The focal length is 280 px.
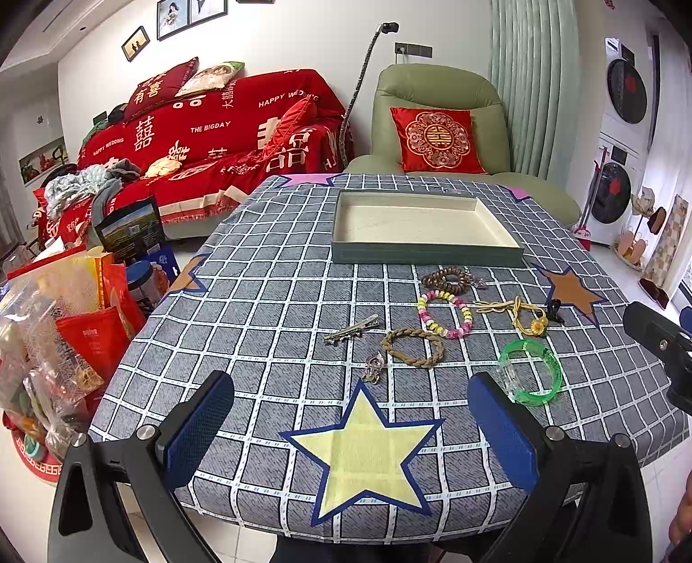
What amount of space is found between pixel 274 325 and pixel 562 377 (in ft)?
1.07

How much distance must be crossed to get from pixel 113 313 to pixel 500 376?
0.53 m

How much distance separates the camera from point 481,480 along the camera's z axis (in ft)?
0.51

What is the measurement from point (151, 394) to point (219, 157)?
5.464 ft

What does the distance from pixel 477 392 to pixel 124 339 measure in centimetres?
48.6

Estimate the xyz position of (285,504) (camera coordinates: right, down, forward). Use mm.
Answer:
(-44, 160, 150)

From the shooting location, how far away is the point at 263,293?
340 mm

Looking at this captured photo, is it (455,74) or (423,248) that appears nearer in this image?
(423,248)

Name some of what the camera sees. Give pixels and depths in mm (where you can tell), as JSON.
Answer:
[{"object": "table", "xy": [274, 300], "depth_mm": 330}, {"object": "black clip", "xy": [555, 310], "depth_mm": 277}, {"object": "yellow flower cord", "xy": [527, 320]}, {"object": "braided brown bracelet", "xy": [412, 347]}, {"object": "empty green tray", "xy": [427, 255], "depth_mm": 369}, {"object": "green bangle", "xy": [531, 371]}]

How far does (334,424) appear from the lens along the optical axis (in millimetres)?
206

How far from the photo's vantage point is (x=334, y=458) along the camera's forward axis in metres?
0.18

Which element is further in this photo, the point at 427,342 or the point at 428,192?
the point at 428,192

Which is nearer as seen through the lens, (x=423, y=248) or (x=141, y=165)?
(x=423, y=248)

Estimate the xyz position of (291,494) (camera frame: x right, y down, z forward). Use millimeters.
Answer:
(-41, 154, 156)

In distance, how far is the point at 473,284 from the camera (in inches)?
13.44

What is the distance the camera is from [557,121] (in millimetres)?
852

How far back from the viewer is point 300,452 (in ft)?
0.61

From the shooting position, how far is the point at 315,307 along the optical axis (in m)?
0.32
